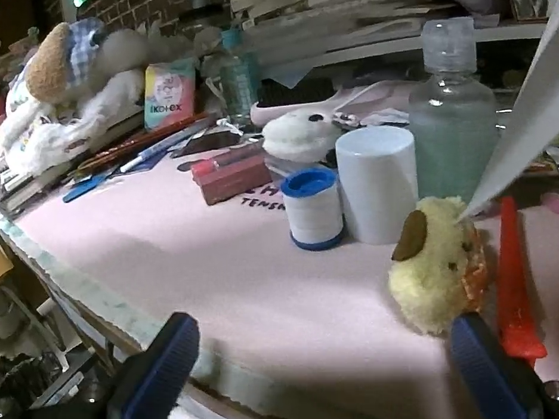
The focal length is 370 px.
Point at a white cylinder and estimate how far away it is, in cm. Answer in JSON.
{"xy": [377, 184], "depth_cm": 16.9}
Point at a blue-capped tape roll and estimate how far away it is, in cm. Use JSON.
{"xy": [312, 208], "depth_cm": 17.9}
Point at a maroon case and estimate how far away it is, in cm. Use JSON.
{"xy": [231, 178], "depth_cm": 25.5}
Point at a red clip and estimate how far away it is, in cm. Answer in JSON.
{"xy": [515, 283], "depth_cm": 13.2}
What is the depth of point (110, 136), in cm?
40.5
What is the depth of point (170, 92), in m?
0.422
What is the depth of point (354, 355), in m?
0.133
